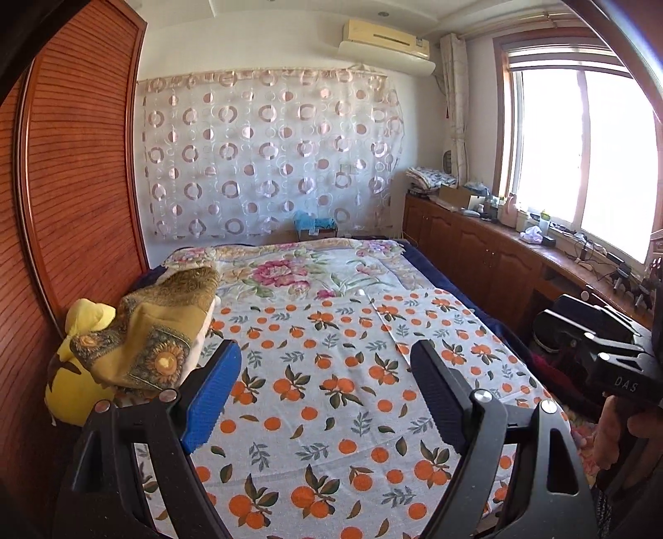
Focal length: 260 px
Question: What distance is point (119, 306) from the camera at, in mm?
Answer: It's about 335 mm away.

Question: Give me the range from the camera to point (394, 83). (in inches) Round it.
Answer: 68 in or so.

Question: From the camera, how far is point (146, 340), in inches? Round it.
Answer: Approximately 11 in.

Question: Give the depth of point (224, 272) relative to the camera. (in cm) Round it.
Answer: It's roughly 116 cm from the lens.

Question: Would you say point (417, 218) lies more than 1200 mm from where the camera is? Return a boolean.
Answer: True

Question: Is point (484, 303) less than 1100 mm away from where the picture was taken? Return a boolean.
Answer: False

